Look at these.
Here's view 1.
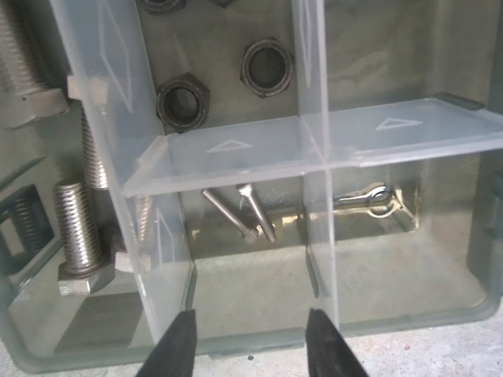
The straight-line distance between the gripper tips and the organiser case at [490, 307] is 98 mm.
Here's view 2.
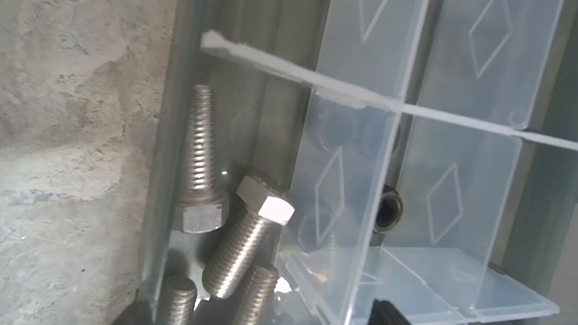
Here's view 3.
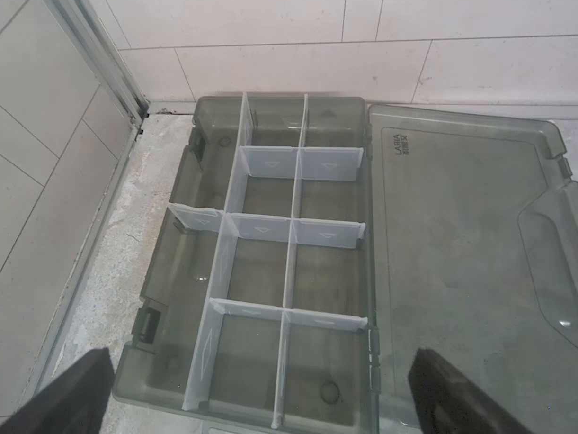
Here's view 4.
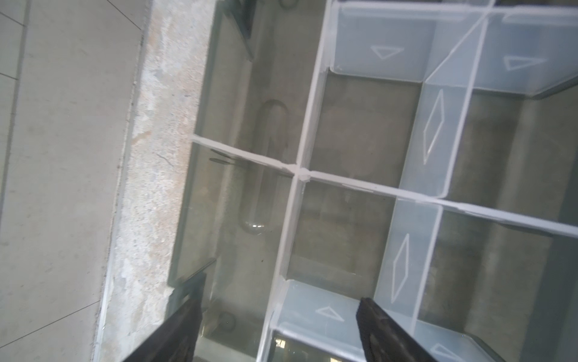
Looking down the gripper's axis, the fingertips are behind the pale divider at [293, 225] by 66 mm.
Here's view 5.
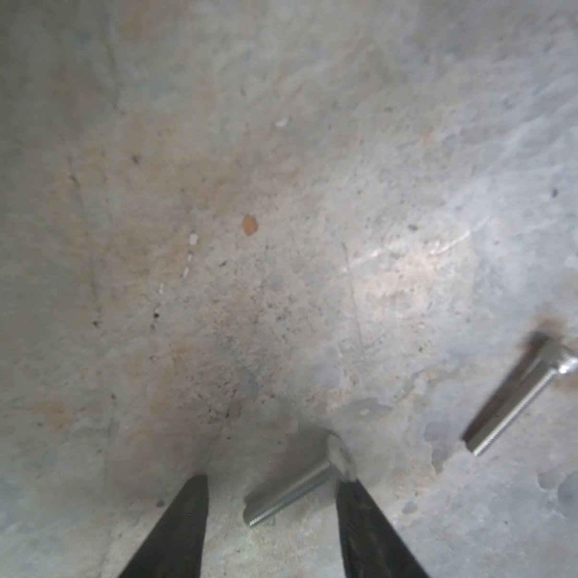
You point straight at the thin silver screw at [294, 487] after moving 6 mm to the right and 1 mm up.
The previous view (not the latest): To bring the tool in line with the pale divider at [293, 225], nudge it right.
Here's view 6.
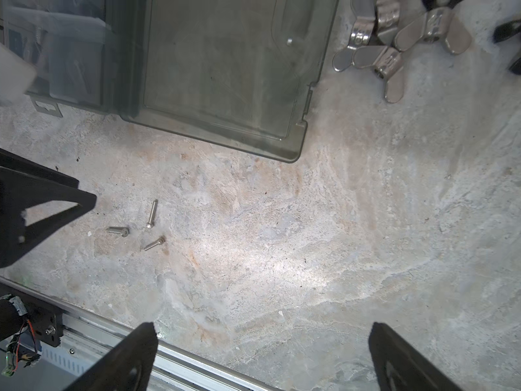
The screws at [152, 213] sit 295 mm from the camera.
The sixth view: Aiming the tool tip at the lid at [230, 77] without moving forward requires 32 mm to the left and 98 mm up.
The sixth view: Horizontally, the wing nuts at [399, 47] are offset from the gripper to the right.
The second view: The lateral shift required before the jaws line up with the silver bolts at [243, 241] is 8 mm to the left.
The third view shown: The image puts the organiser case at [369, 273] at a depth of 302 mm.
